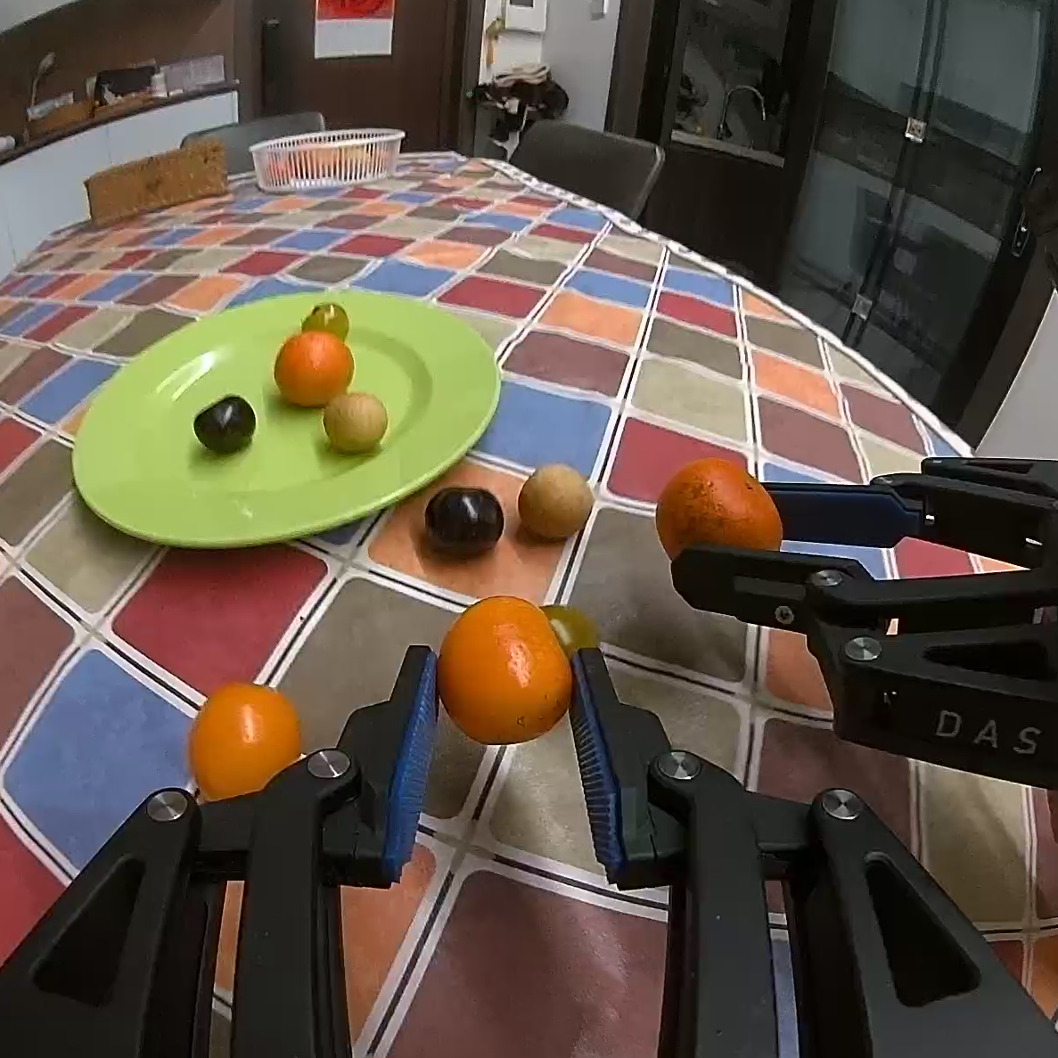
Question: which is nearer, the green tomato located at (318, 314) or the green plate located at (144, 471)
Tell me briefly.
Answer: The green plate.

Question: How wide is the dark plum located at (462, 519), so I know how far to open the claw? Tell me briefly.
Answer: About 2.8 centimeters, judging by the image.

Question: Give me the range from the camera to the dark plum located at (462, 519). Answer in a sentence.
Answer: I'd estimate 19.3 centimeters.

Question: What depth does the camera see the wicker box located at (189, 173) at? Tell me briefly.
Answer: Somewhere near 66.0 centimeters.

